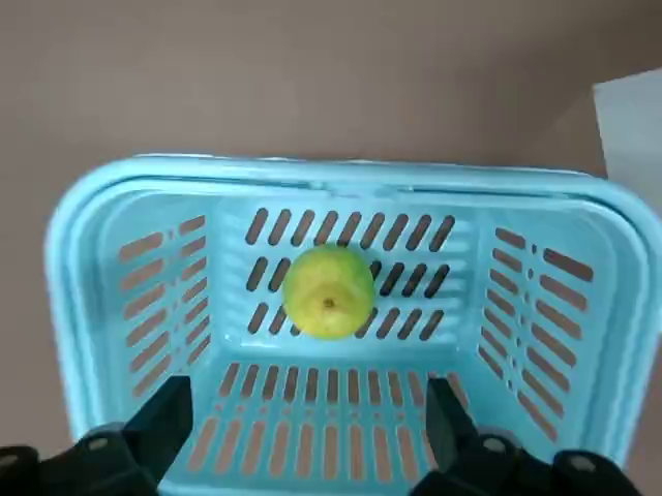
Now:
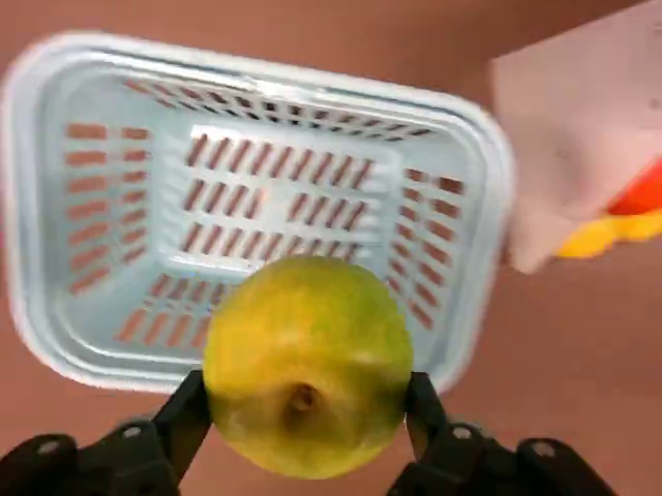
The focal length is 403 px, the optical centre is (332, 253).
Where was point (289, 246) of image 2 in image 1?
[365, 319]
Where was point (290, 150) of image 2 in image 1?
[358, 215]
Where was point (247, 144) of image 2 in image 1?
[310, 214]
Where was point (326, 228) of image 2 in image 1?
[404, 297]
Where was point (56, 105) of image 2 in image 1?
[108, 230]
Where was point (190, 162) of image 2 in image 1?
[250, 239]
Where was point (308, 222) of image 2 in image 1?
[384, 292]
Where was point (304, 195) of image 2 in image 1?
[377, 263]
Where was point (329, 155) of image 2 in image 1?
[403, 217]
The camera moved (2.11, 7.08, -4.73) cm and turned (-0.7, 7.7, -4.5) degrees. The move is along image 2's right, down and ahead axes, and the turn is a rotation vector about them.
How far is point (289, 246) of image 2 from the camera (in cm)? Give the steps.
In image 1: (365, 319)
Lens distortion: small
With the camera's turn undone = (365, 319) rotated by (0.7, -7.7, 4.5) degrees = (306, 314)
Shift in y = 314 - 246 = 68 px
Pixels from centre = 314 - 253 = 61 px
Depth = (focal length * move down - pixels from centre * move ahead) / shift = (403 * 7.08 - 61 * (-4.73)) / 68 = (2853.24 - (-288.53)) / 68 = 3141.77 / 68 = 46.2 cm
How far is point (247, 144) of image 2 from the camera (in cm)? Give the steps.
In image 1: (310, 214)
Lens distortion: small
With the camera's turn undone = (310, 214) rotated by (0.7, -7.7, 4.5) degrees = (258, 205)
Shift in y = 205 - 144 = 61 px
Pixels from centre = 205 - 253 = -48 px
Depth = (focal length * move down - pixels from centre * move ahead) / shift = (403 * 7.08 - (-48) * (-4.73)) / 61 = (2853.24 - 227.04) / 61 = 2626.2 / 61 = 43.1 cm
